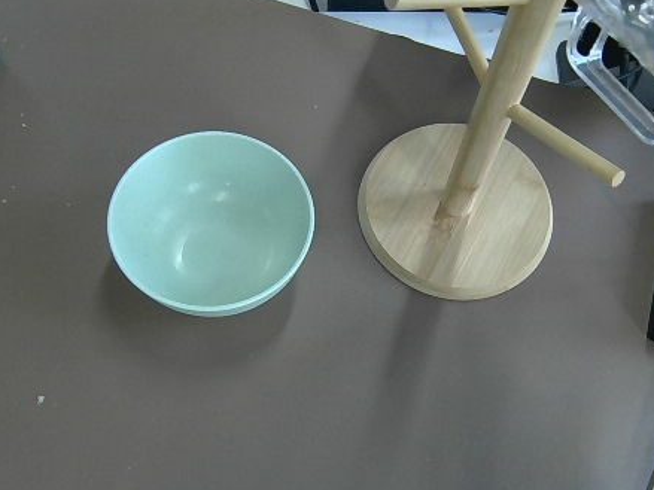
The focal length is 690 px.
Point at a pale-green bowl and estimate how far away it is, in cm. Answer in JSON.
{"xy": [210, 221], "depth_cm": 50.1}
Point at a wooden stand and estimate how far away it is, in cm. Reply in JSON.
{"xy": [455, 212], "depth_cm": 51.3}
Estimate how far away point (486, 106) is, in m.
0.41
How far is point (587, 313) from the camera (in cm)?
51.3
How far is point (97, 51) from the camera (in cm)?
56.7
